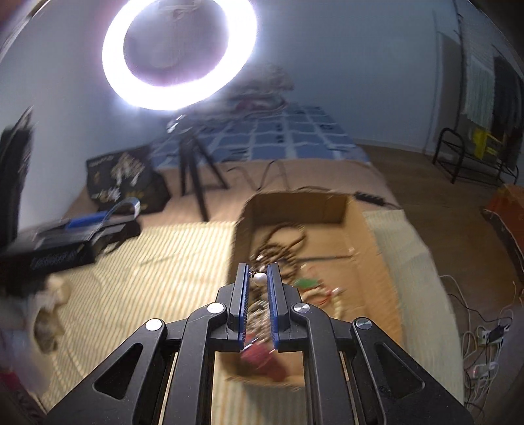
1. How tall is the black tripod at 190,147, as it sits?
14.7cm
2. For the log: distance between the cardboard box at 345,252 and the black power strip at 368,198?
16.8cm
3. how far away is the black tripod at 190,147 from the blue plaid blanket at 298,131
60.1cm
